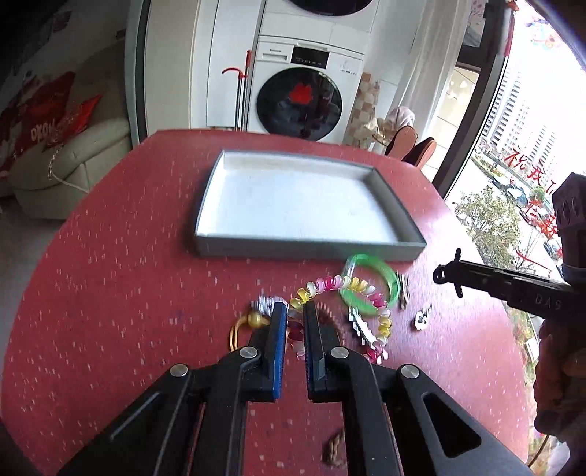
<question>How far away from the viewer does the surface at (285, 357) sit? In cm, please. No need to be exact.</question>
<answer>18 cm</answer>
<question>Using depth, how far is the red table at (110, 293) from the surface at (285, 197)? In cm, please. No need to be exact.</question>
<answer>27 cm</answer>
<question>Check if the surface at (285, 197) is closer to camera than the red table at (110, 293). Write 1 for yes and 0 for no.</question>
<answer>0</answer>
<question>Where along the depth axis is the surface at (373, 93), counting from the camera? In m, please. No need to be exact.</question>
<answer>1.09 m</answer>
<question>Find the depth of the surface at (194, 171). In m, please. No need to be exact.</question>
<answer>0.35 m</answer>
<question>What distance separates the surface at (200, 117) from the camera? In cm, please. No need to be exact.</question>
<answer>104 cm</answer>
